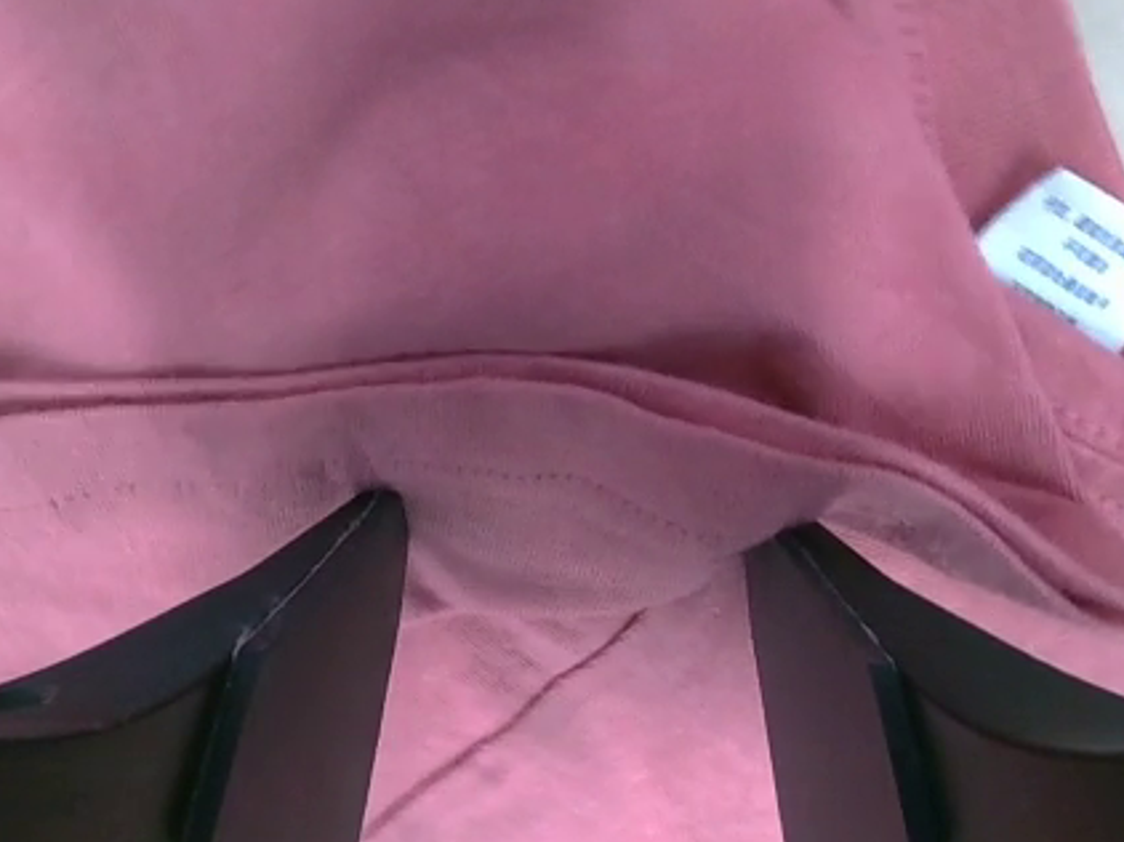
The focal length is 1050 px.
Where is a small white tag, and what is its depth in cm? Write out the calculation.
Location: (1072, 246)
Opposite edges: (1055, 311), (1123, 203)
Span in pixels = √((1123 - 1055)² + (311 - 203)²) = 128 px
Actual span ≈ 1.6 cm
Distance from the camera = focal length × actual span / span in pixels = 1050 × 1.6 / 128 = 13.1 cm
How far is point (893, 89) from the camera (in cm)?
13.2
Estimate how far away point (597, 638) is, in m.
0.165
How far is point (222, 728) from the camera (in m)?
0.078
